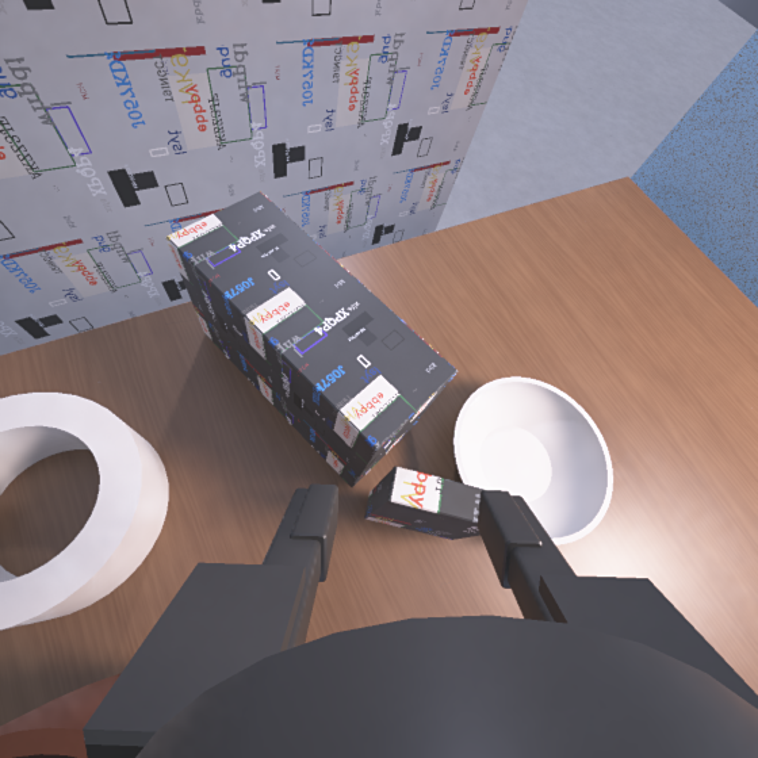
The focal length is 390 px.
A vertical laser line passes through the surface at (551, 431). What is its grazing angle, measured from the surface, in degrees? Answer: 55
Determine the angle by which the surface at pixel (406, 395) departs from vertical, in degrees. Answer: 90
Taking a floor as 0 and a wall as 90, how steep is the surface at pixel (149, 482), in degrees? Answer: 90
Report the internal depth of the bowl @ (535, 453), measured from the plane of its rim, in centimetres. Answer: 3
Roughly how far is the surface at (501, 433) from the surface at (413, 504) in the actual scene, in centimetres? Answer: 14
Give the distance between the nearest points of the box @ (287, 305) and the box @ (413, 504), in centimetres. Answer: 1
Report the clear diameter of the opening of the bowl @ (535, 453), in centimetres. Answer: 11
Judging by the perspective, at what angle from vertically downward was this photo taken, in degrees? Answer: 27
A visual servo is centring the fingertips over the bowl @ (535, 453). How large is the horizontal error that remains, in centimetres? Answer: 14
